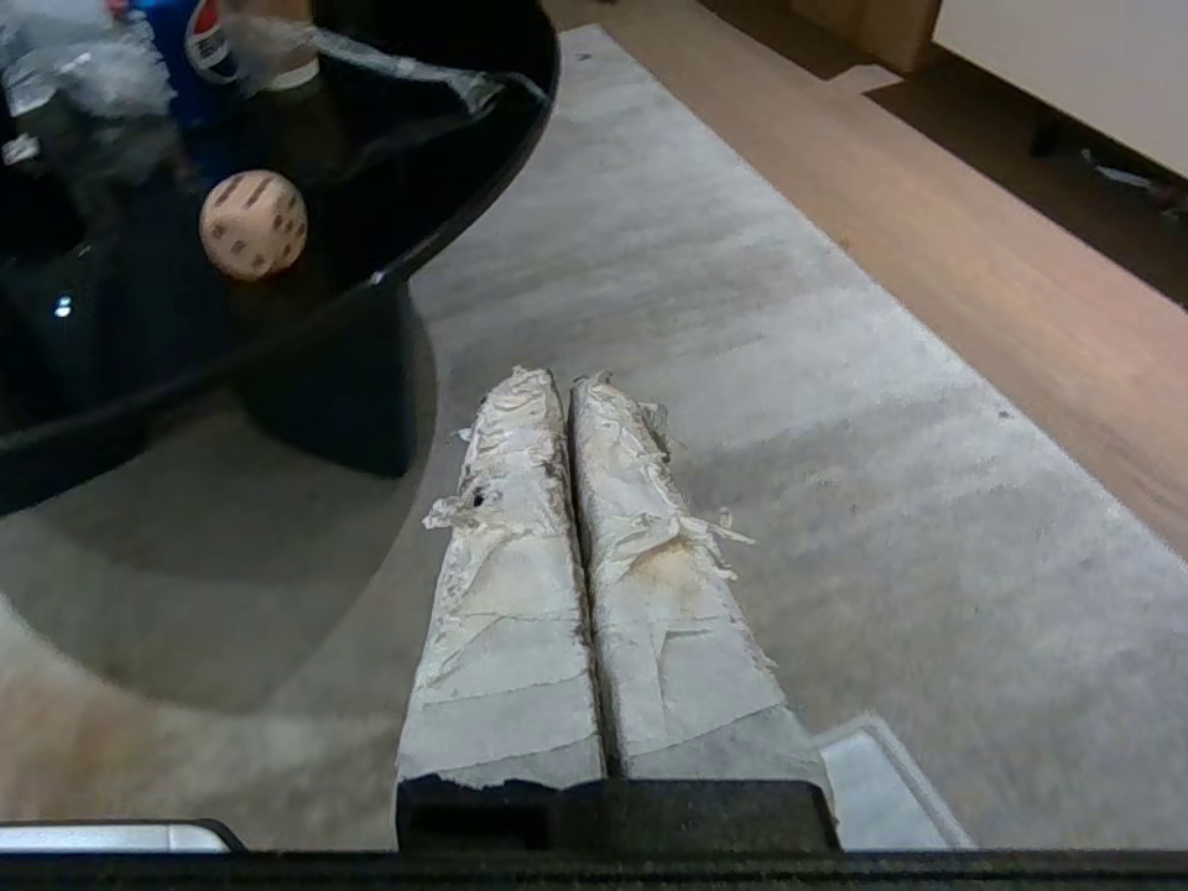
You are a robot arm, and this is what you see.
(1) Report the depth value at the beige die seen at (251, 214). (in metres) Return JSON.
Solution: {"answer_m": 0.489}
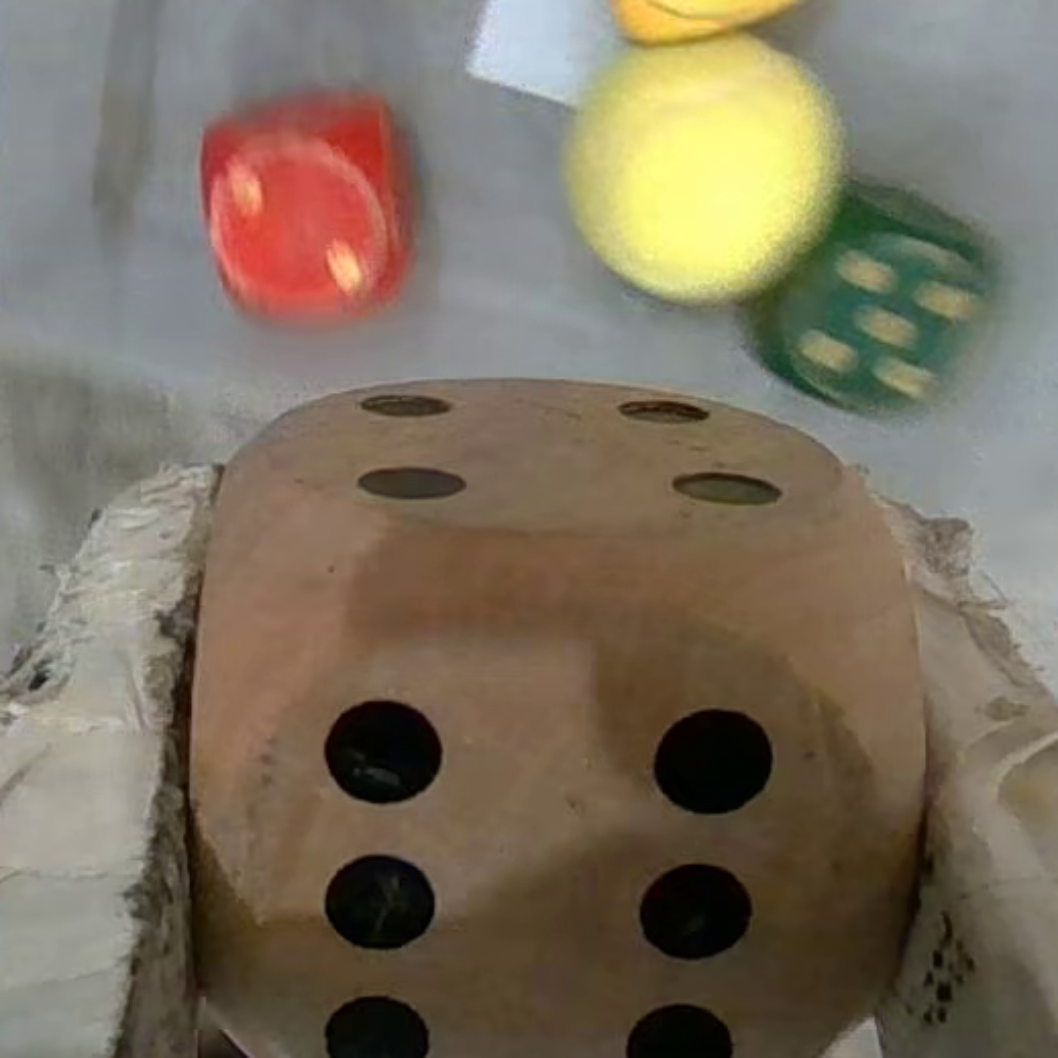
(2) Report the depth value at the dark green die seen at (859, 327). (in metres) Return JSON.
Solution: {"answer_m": 0.329}
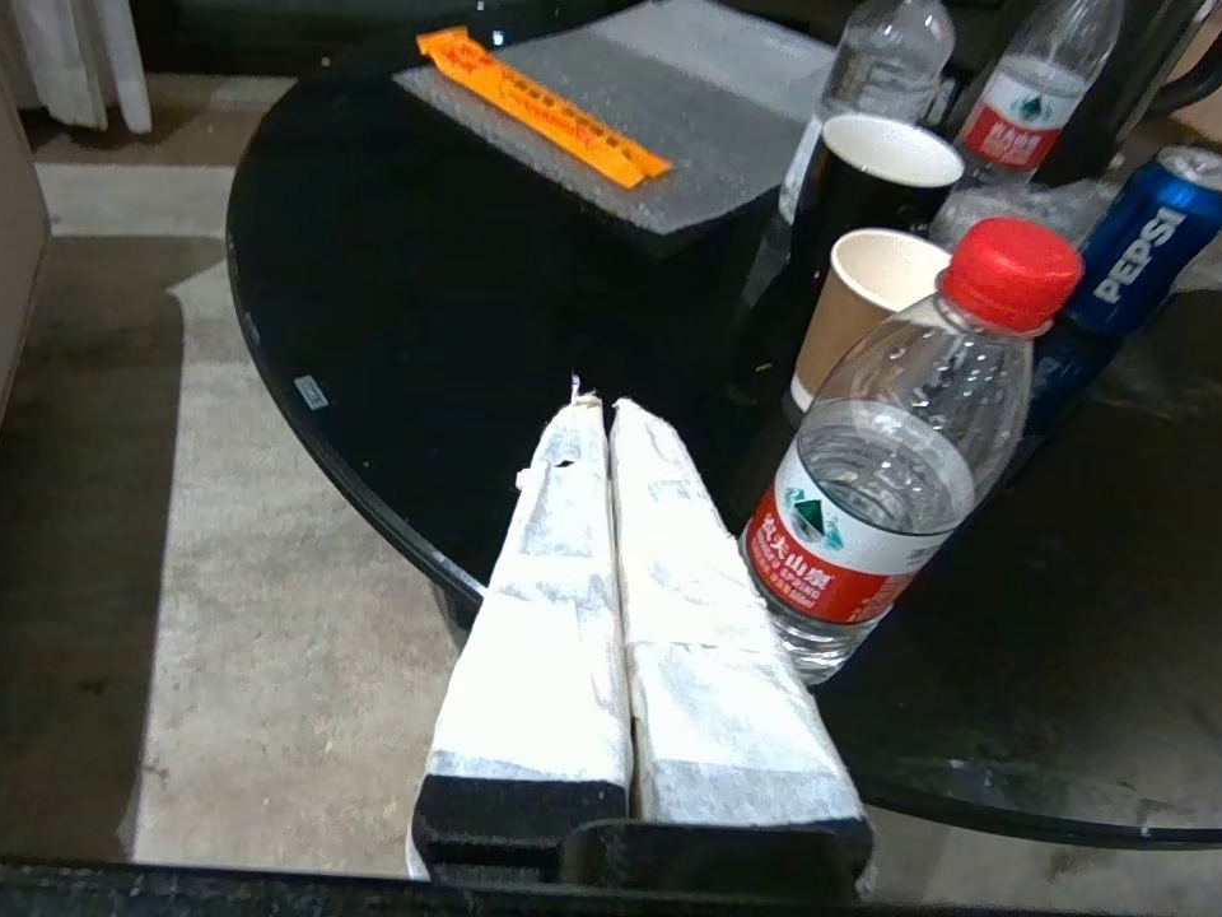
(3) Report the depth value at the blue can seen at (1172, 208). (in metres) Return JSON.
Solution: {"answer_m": 0.521}
